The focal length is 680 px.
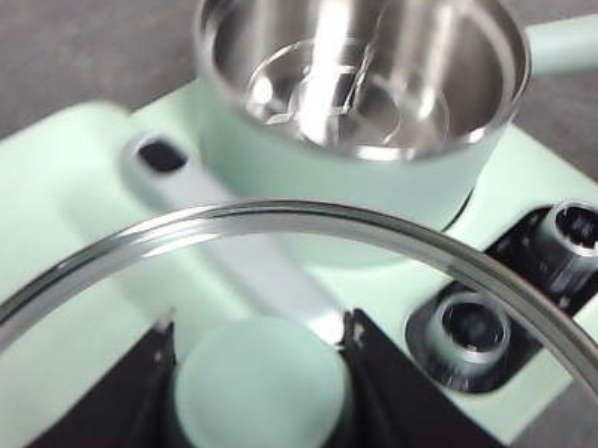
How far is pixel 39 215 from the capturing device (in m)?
0.31

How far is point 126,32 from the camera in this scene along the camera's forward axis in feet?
1.66

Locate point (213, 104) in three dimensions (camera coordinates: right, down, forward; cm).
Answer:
(-3.9, -5.4, 30.4)

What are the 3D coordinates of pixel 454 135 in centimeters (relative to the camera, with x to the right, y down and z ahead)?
(8.3, -4.7, 36.5)

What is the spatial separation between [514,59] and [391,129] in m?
0.08

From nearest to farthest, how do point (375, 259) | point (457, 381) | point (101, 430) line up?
point (101, 430) < point (457, 381) < point (375, 259)

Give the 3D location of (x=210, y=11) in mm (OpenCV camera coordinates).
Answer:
(-43, -104, 324)

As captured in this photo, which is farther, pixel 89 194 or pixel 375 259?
pixel 375 259

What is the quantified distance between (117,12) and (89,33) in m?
0.03

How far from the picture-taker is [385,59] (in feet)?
1.27

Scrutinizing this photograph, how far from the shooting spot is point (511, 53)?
33.3 centimetres

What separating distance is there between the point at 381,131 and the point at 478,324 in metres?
0.12

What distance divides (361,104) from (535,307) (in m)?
0.25

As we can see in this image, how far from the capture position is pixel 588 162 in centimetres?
47.3

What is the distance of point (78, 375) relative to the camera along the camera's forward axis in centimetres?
26.9

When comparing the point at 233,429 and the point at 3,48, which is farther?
the point at 3,48

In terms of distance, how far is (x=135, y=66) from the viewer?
487mm

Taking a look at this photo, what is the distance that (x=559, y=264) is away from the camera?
0.35m

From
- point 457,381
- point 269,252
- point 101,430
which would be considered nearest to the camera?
point 101,430

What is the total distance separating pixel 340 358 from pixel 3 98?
42.1cm

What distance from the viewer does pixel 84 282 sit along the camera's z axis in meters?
0.17

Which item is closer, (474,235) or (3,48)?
(474,235)

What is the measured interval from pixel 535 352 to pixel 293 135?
0.15 metres
